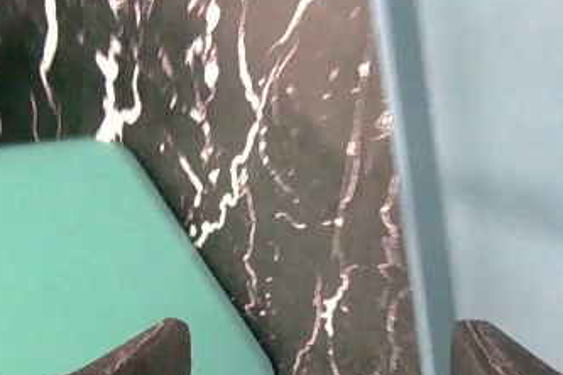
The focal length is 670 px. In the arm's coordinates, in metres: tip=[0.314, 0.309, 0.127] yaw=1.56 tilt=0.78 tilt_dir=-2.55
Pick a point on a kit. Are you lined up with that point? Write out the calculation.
Kit: at (33, 250)
Going straight down, the gripper lands at: (466, 238)
Offset right in the picture ≈ -0.130 m
Offset up in the picture ≈ -0.004 m
Picture right, in the arm's axes = (cos(yaw), sin(yaw)) = (cos(1.56), sin(1.56)) = (0.011, 1.000)
Picture up, in the arm's axes = (-sin(yaw), cos(yaw)) = (-1.000, 0.011)
Move = offset right × picture right + offset up × picture up = -0.130 × (0.011, 1.000) + (-0.004) × (-1.000, 0.011) = (0.003, -0.130) m
Target = tip + move = (0.314, 0.309) + (0.003, -0.130) = (0.317, 0.179) m
Length of the move = √(0.003² + (-0.130)²) = 0.130 m
Lined up (within 0.02 m)? 0.130 ≥ 0.02, so no
